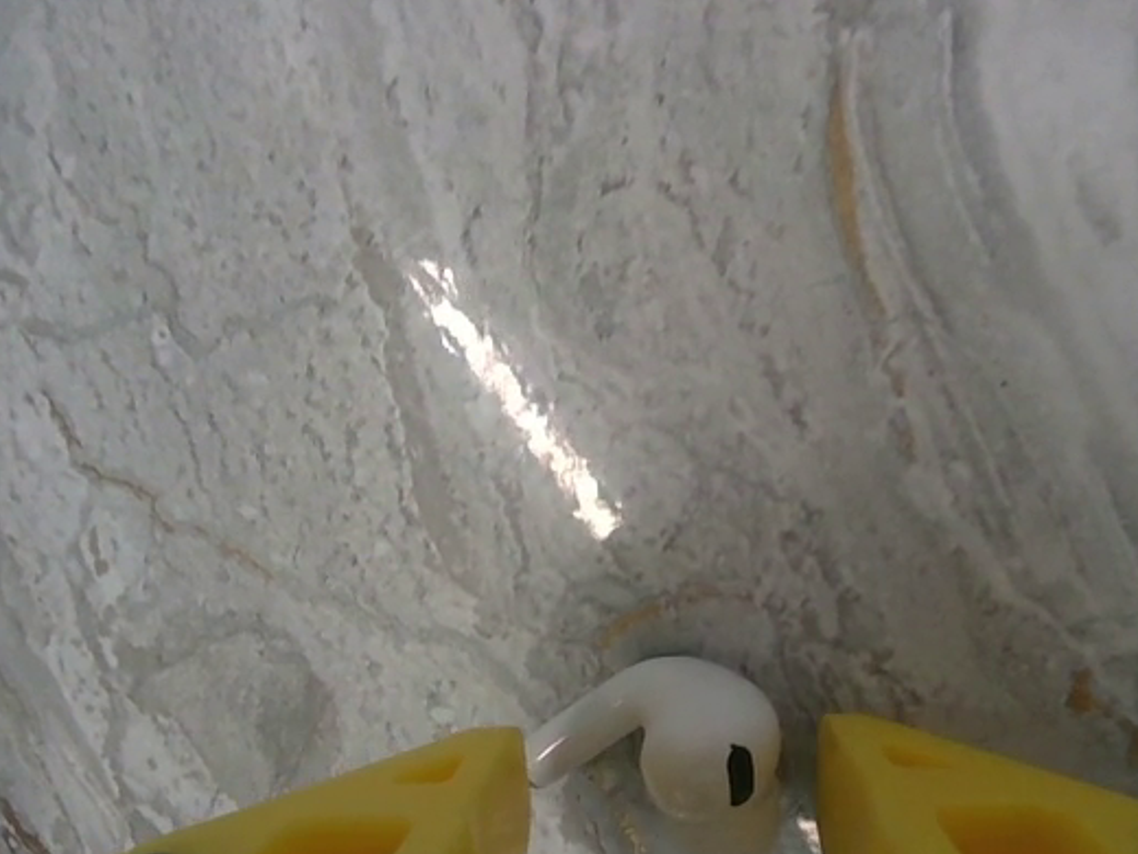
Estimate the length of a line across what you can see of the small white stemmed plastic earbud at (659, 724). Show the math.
Real size: about 1.4 cm
Edge pixels: (645, 789), (675, 657)
Size in pixels = sqrt((675 - 645)^2 + (789 - 657)^2) = 135 px
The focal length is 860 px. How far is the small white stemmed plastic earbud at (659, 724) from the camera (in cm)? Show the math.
Depth = focal length * real size / size in pixels = 860 * 1.4 / 135 = 8.9 cm
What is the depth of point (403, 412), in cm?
10.6
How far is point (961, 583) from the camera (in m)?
0.088
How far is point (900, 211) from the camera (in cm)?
8.5
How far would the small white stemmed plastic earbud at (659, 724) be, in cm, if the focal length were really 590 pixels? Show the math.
Depth = focal length * real size / size in pixels = 590 * 1.4 / 135 = 6.1 cm
